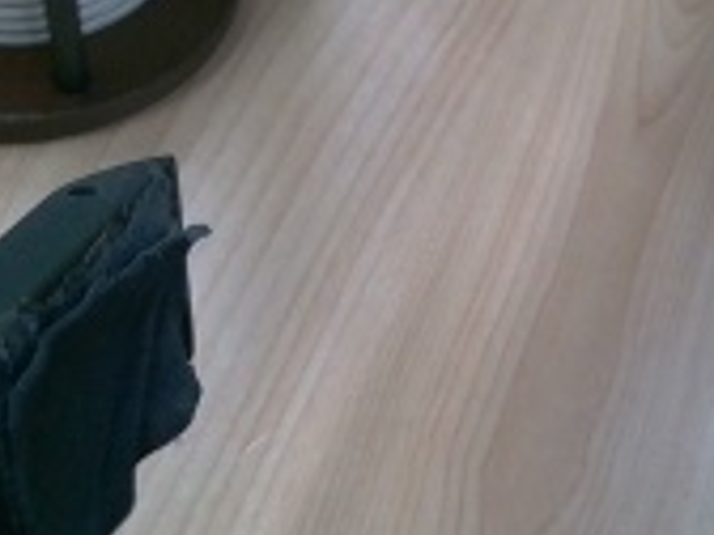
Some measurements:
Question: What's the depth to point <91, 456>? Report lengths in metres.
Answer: 0.081m

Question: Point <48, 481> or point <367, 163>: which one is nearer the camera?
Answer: point <48, 481>

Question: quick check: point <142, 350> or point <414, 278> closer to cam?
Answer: point <142, 350>

